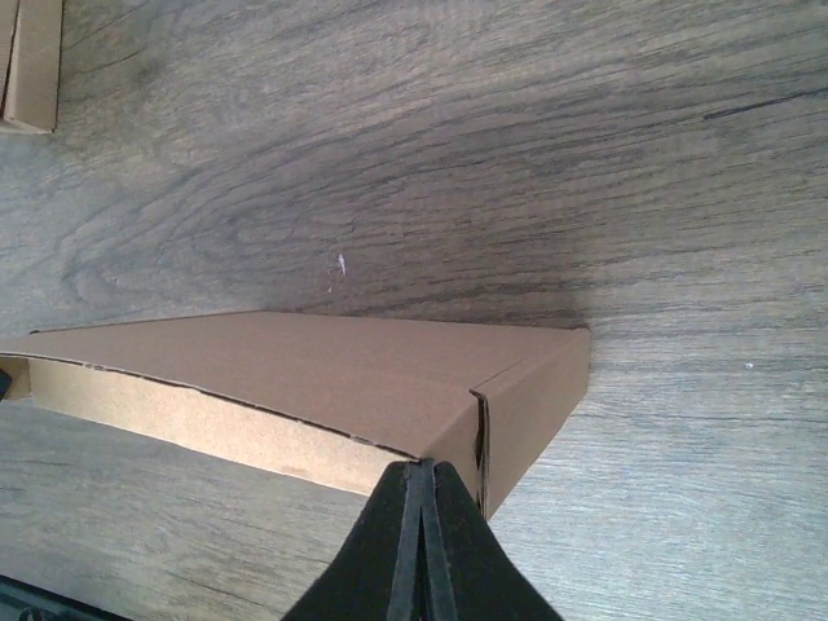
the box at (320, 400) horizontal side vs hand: left
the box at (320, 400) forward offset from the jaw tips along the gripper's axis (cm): 3.4
